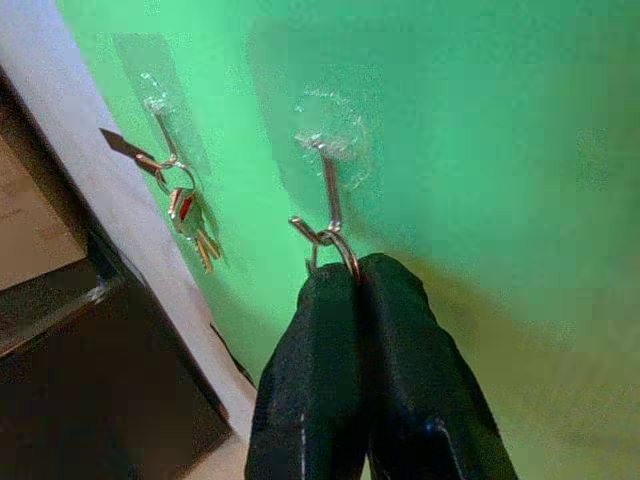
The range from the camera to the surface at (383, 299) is 82 millimeters.
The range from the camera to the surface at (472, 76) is 62 millimeters.
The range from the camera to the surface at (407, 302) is 80 millimeters.
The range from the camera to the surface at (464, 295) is 91 millimeters.
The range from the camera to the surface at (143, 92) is 171 millimeters.
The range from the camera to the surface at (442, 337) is 72 millimeters.
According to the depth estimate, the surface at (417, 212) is 87 millimeters from the camera.
